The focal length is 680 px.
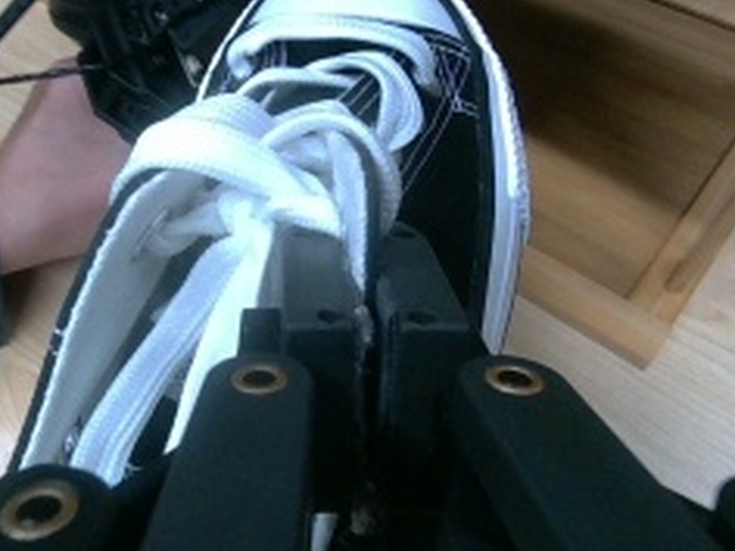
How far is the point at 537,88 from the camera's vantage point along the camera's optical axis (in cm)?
37.5

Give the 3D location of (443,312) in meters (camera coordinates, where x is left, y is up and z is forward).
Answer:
(-0.009, -0.004, 0.085)

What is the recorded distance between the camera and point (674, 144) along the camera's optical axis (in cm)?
35.5

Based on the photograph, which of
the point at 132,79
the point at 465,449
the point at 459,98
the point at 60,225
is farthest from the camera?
the point at 60,225

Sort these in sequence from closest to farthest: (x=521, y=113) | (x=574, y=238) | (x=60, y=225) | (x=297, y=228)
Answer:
1. (x=297, y=228)
2. (x=60, y=225)
3. (x=574, y=238)
4. (x=521, y=113)

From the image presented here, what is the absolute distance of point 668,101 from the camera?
1.208 feet

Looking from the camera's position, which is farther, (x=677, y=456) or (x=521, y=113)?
(x=521, y=113)

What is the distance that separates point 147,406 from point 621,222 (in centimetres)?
27.3

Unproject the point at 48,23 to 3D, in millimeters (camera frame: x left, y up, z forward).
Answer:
(212, 168, 419)

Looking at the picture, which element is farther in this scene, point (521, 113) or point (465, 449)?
point (521, 113)

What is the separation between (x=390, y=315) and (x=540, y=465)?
2.7cm

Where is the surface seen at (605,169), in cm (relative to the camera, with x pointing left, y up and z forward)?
(-11.5, 5.3, 34.8)

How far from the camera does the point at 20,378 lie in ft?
0.982

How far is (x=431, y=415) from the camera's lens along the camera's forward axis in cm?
8.3

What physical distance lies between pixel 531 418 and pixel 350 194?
0.055 m

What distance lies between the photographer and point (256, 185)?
0.367 ft

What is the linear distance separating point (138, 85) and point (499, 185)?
0.172 meters

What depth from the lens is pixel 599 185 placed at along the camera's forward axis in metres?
0.344

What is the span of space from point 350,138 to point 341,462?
2.23 inches

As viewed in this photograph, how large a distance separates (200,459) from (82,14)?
0.373 metres

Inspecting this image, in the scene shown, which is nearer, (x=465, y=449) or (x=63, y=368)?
(x=465, y=449)

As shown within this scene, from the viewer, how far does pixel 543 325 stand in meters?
0.313

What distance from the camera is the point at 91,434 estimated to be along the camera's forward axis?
11.3 cm
